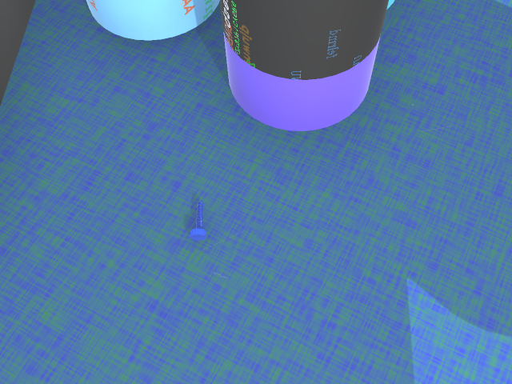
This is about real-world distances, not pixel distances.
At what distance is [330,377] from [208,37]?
19.4 centimetres

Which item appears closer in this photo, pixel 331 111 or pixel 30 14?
pixel 331 111

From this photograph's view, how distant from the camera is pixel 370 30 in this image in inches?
9.42

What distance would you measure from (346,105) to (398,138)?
0.031m

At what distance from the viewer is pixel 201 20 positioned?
0.313 m

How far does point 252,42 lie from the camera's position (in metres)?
0.240

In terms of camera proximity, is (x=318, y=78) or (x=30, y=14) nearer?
(x=318, y=78)

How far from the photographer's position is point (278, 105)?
0.884ft

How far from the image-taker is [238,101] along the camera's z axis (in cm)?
29.2

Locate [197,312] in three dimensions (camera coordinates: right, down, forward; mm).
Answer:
(-25, 52, 242)

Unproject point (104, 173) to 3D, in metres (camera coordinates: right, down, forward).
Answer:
(-0.074, -0.009, 0.277)

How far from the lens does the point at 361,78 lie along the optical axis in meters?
0.268

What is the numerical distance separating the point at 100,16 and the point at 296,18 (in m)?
0.137

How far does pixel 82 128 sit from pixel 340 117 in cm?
13.2

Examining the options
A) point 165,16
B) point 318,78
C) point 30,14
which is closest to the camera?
point 318,78

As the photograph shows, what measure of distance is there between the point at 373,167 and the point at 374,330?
0.261 feet

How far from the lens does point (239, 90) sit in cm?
28.2

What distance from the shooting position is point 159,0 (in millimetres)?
286

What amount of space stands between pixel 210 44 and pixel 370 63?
9.5 centimetres

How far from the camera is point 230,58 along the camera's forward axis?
0.891ft

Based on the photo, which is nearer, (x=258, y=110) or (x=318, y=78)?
(x=318, y=78)

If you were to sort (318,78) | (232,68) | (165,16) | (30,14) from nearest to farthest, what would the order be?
(318,78)
(232,68)
(165,16)
(30,14)

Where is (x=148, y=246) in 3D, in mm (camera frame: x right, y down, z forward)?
(-49, 25, 257)
